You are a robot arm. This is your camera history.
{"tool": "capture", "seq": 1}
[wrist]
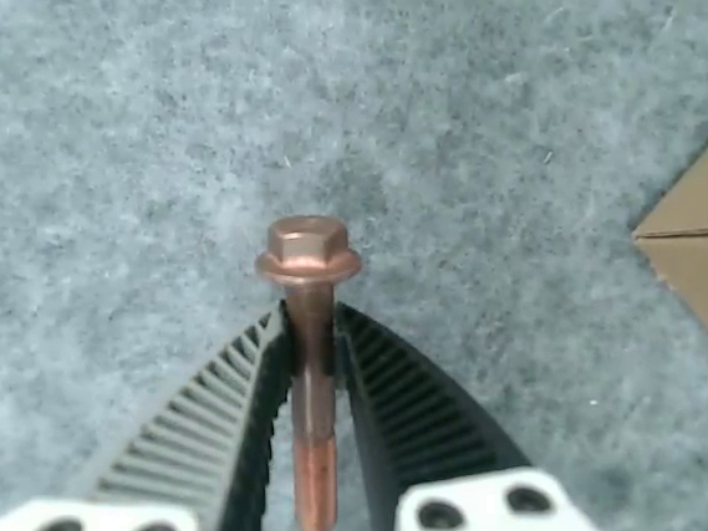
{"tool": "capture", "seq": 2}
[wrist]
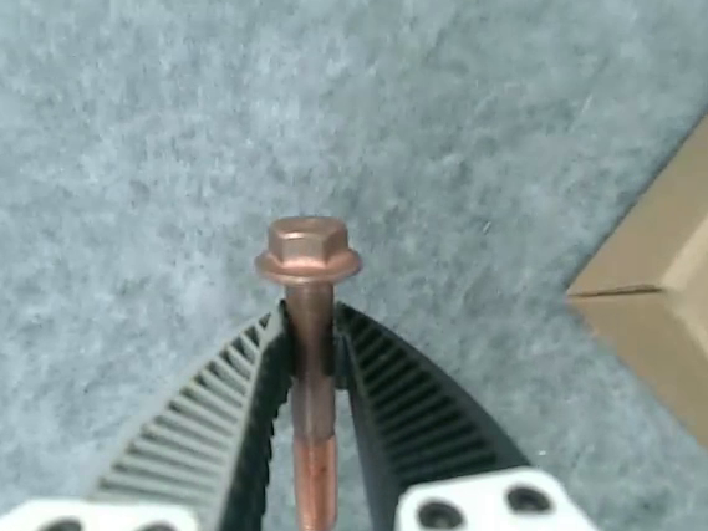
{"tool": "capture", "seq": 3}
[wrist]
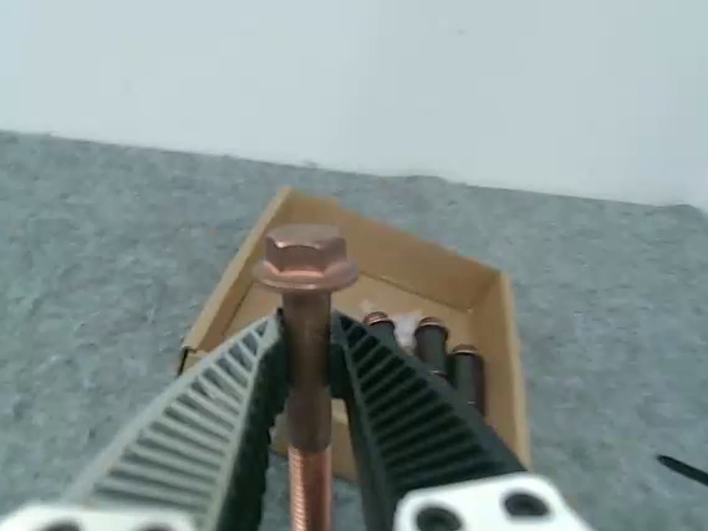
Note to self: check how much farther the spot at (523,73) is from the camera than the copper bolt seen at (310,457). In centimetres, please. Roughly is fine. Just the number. 37
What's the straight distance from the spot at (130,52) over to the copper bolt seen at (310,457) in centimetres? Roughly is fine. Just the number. 38
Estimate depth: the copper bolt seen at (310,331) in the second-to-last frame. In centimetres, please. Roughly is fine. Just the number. 12
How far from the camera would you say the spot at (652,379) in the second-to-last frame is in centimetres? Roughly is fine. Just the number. 15
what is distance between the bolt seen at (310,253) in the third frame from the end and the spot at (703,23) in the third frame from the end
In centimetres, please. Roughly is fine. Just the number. 12
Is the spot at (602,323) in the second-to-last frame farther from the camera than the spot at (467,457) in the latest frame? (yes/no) yes
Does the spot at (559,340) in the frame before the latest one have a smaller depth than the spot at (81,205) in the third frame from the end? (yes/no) no
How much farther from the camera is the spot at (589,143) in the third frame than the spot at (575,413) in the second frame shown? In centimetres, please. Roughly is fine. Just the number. 43
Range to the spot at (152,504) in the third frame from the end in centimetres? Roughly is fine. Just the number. 8
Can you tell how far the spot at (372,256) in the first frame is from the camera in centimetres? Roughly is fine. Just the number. 14
